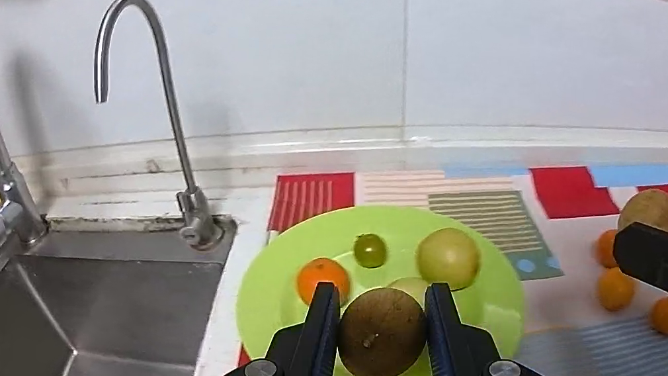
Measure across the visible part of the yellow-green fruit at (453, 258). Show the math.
Real size ≈ 5.1 cm
Edge pixels: (416, 247), (480, 267)
Size in the image = √((480 − 416)² + (267 − 247)²) = 67 px
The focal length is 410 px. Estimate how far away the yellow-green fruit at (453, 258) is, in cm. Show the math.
Depth = focal length × real size / size in the image = 410 × 5.1 / 67 = 31.2 cm
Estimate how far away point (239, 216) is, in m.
0.41
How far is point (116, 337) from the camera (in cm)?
29.3
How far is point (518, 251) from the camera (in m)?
0.36
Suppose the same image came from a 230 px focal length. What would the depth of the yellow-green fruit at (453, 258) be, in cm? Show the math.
Depth = focal length × real size / size in the image = 230 × 5.1 / 67 = 17.5 cm
